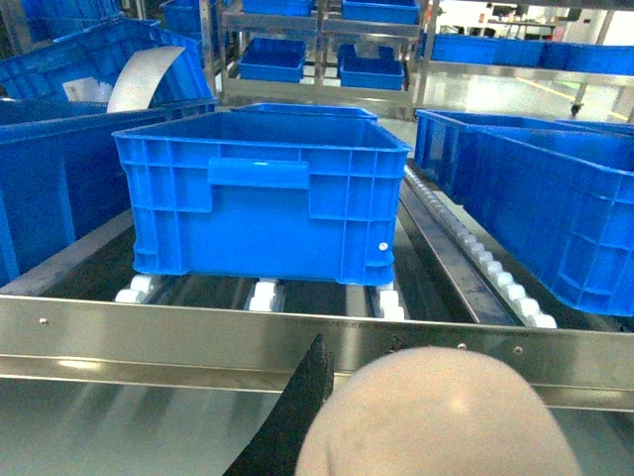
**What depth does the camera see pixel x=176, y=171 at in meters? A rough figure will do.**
0.42

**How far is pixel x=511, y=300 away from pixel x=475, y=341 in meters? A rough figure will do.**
0.14

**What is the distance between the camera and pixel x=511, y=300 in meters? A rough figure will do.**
0.49

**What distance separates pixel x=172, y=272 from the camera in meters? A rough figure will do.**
0.46

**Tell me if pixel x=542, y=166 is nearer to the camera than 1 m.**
yes

